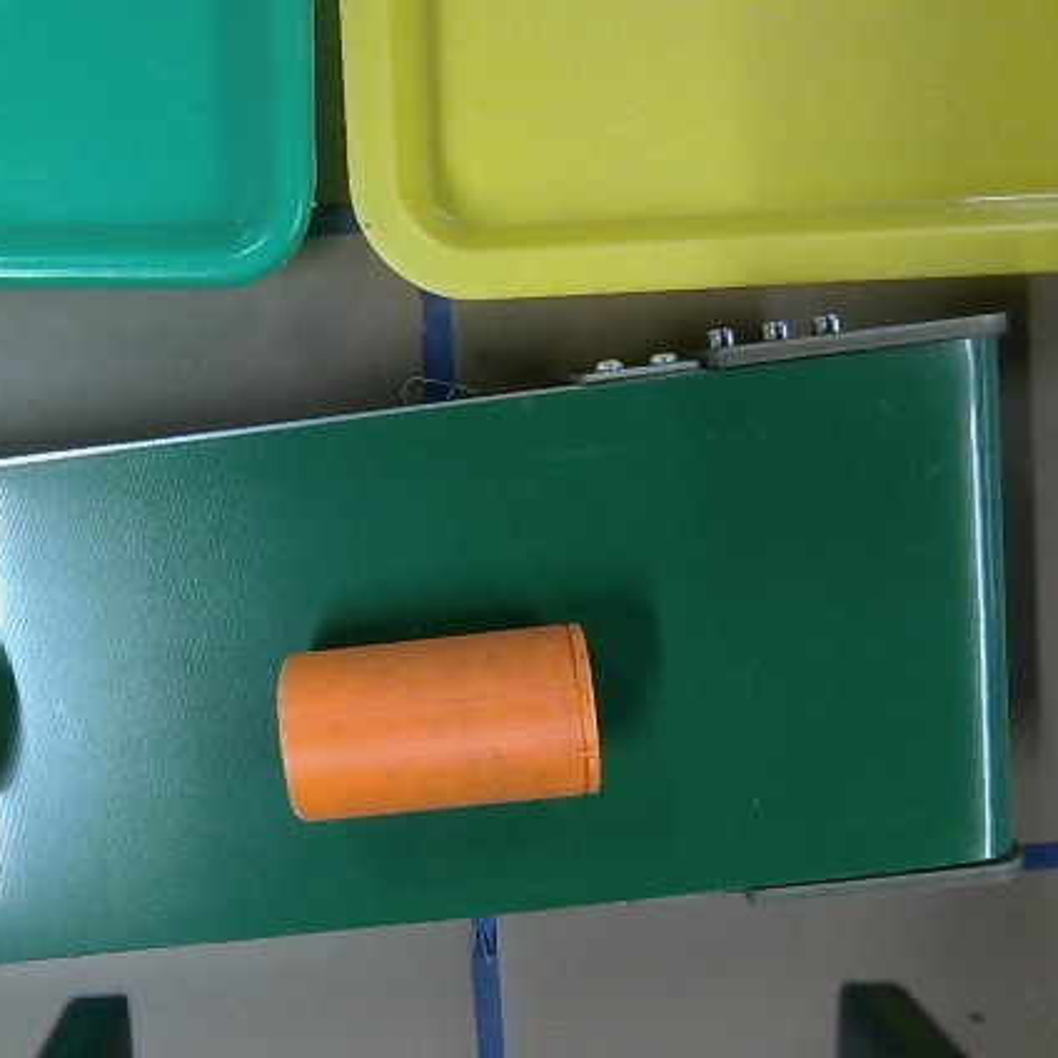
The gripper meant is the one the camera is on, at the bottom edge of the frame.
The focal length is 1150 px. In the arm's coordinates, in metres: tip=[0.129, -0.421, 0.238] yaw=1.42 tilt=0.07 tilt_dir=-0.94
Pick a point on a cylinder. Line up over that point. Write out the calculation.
Cylinder: pixel (455, 722)
Spot straight below the gripper: (466, 750)
Error right in the image ≈ -0.003 m
Error up in the image ≈ 0.008 m
Image right, in the arm's axes = (cos(yaw), sin(yaw)) = (cos(1.42), sin(1.42)) = (0.150, 0.989)
Image up, in the arm's axes = (-sin(yaw), cos(yaw)) = (-0.989, 0.150)
Move = error right × image right + error up × image up = -0.003 × (0.150, 0.989) + 0.008 × (-0.989, 0.150) = (-0.008, -0.002) m
New position = tip + move = (0.129, -0.421) + (-0.008, -0.002) = (0.121, -0.423) m
Length of the move = √((-0.008)² + (-0.002)²) = 0.008 m
Lined up to begin with (within 0.02 m)? 0.008 < 0.02, so yes
